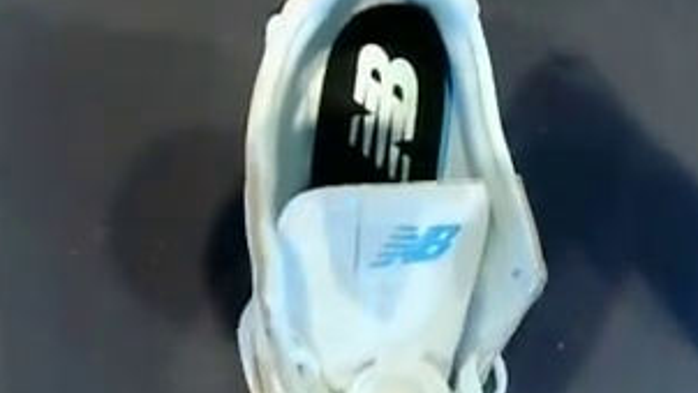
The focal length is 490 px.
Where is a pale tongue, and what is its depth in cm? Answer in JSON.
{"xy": [380, 262], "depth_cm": 14.4}
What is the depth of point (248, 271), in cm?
24.0
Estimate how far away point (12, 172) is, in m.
0.209
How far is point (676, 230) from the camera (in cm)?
28.5
